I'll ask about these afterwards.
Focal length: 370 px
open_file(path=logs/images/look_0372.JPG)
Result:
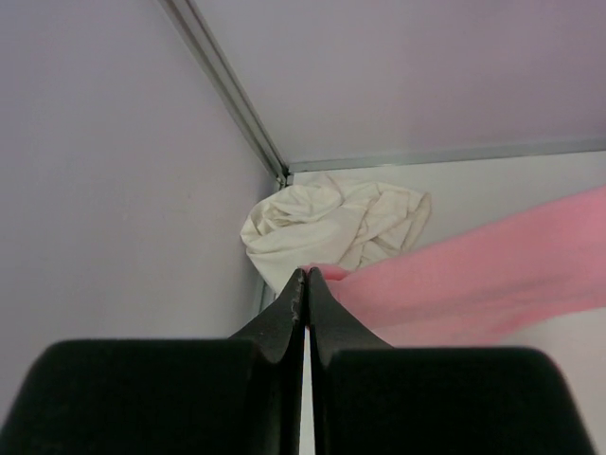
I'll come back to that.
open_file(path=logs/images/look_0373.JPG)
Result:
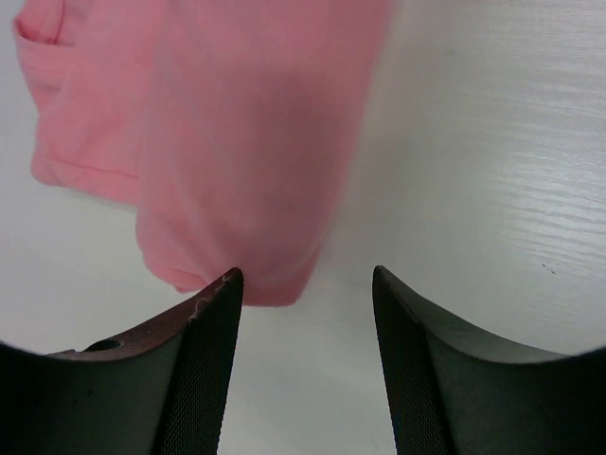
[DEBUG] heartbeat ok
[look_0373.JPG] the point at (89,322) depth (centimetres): 28.8
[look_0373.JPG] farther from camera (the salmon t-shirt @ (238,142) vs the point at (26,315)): point at (26,315)
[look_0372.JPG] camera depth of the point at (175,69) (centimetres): 48.2
